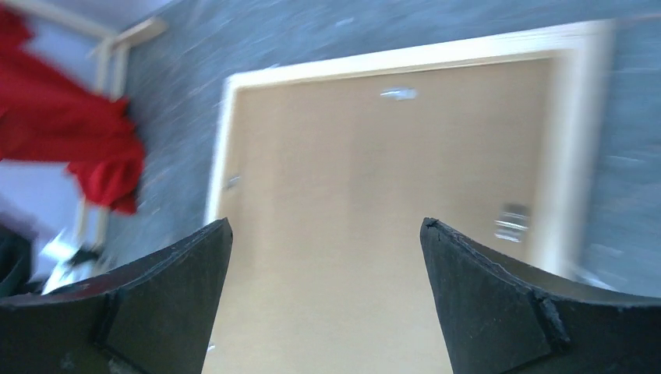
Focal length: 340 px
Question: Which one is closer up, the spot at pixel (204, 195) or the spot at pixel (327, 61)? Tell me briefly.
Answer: It's the spot at pixel (327, 61).

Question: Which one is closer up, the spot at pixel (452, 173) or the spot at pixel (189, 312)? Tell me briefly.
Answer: It's the spot at pixel (189, 312).

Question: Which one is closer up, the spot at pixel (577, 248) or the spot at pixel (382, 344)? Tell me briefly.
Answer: It's the spot at pixel (577, 248).

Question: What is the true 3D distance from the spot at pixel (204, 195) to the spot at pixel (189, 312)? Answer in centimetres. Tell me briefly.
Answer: Close to 34.1cm.

